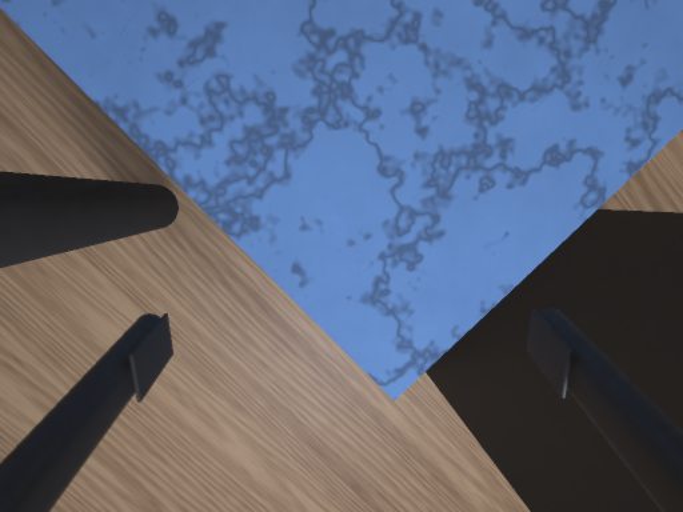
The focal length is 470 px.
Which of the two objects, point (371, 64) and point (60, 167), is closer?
point (371, 64)

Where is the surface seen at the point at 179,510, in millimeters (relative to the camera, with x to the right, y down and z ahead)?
(-357, 560, 1030)

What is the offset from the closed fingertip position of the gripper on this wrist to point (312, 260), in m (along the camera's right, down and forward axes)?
(-0.020, -0.017, 0.173)

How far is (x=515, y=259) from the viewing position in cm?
31.0

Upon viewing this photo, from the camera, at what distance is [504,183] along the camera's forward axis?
30.2 centimetres

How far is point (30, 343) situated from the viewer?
95.2 cm

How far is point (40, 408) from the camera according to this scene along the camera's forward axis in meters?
0.971

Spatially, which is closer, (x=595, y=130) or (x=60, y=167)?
(x=595, y=130)

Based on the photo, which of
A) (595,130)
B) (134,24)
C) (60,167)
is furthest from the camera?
(60,167)

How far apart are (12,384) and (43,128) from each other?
0.523 meters

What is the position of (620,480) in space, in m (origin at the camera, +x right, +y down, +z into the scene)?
(0.312, 0.251, 0.521)

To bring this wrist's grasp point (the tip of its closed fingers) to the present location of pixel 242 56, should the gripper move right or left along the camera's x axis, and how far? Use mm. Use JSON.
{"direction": "left", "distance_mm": 61}

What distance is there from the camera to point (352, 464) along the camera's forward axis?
3.472ft

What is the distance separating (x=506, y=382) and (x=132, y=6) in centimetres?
75.8

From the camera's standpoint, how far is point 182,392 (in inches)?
39.26

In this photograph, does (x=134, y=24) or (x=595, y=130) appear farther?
(x=595, y=130)

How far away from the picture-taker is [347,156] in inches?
11.41

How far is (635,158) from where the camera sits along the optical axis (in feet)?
1.015

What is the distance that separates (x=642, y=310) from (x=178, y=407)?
888mm

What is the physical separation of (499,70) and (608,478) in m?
0.488

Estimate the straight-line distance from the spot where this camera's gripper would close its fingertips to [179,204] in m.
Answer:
0.897

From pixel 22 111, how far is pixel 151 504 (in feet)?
2.802

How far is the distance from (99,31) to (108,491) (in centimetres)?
104.3

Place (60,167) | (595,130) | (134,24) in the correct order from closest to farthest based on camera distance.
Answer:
(134,24) → (595,130) → (60,167)

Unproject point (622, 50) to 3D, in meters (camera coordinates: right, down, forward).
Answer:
(0.180, -0.132, 0.299)

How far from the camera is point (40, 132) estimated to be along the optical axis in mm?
904
